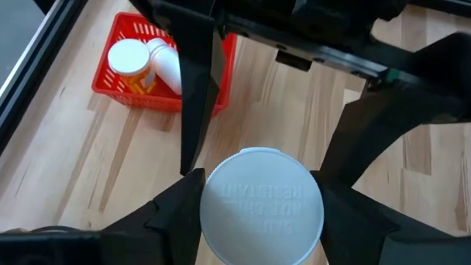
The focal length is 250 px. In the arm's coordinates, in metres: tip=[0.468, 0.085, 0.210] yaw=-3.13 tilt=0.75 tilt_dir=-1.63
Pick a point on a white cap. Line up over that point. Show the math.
White cap: pixel (263, 208)
Where the gripper would land: (261, 183)
Offset right in the picture ≈ -0.002 m
Offset up in the picture ≈ -0.012 m
Picture right, in the arm's axes = (cos(yaw), sin(yaw)) = (cos(-3.13), sin(-3.13)) = (-1.000, -0.012)
Picture up, in the arm's axes = (-sin(yaw), cos(yaw)) = (0.012, -1.000)
Move = offset right × picture right + offset up × picture up = -0.002 × (-1.000, -0.012) + (-0.012) × (0.012, -1.000) = (0.002, 0.012) m
New position = tip + move = (0.468, 0.085) + (0.002, 0.012) = (0.470, 0.097) m
Length of the move = √(0.002² + 0.012²) = 0.012 m
Already lined up (within 0.02 m)? 0.012 < 0.02, so yes
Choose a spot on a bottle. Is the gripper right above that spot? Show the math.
Bottle: pixel (164, 59)
Where the gripper would land: (261, 183)
Offset right in the picture ≈ -0.093 m
Offset up in the picture ≈ 0.188 m
Picture right, in the arm's axes = (cos(yaw), sin(yaw)) = (cos(-3.13), sin(-3.13)) = (-1.000, -0.012)
Picture up, in the arm's axes = (-sin(yaw), cos(yaw)) = (0.012, -1.000)
Move = offset right × picture right + offset up × picture up = -0.093 × (-1.000, -0.012) + 0.188 × (0.012, -1.000) = (0.095, -0.187) m
New position = tip + move = (0.468, 0.085) + (0.095, -0.187) = (0.563, -0.102) m
Length of the move = √(0.095² + (-0.187)²) = 0.210 m
Lined up (within 0.02 m)? 0.210 ≥ 0.02, so no
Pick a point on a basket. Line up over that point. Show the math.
Basket: pixel (132, 26)
Where the gripper would land: (261, 183)
Offset right in the picture ≈ -0.139 m
Offset up in the picture ≈ 0.236 m
Picture right, in the arm's axes = (cos(yaw), sin(yaw)) = (cos(-3.13), sin(-3.13)) = (-1.000, -0.012)
Picture up, in the arm's axes = (-sin(yaw), cos(yaw)) = (0.012, -1.000)
Move = offset right × picture right + offset up × picture up = -0.139 × (-1.000, -0.012) + 0.236 × (0.012, -1.000) = (0.142, -0.234) m
New position = tip + move = (0.468, 0.085) + (0.142, -0.234) = (0.610, -0.149) m
Length of the move = √(0.142² + (-0.234)²) = 0.274 m
Already lined up (within 0.02 m)? 0.274 ≥ 0.02, so no
